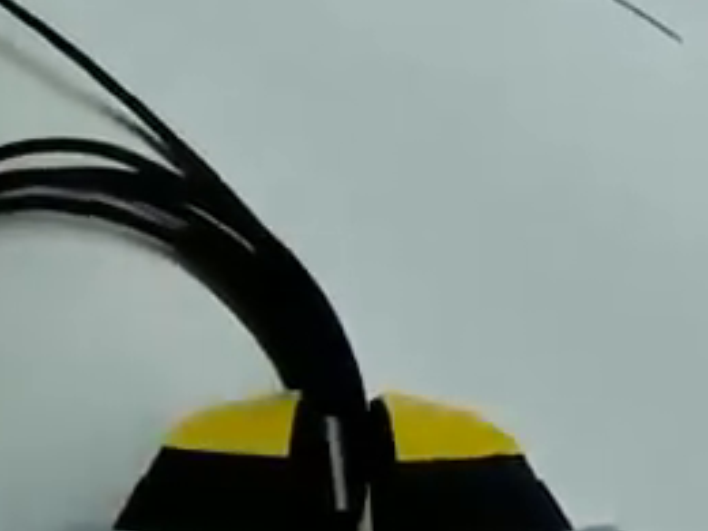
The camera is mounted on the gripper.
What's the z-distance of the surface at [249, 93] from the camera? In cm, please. Somewhere near 20.5 centimeters.
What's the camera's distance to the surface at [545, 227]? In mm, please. That's 199 millimeters.
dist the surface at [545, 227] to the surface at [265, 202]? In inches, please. 3.9 inches
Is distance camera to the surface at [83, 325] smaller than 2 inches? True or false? false
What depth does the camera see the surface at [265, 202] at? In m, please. 0.175 meters or so.
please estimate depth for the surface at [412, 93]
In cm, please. Maybe 23.0 centimeters.
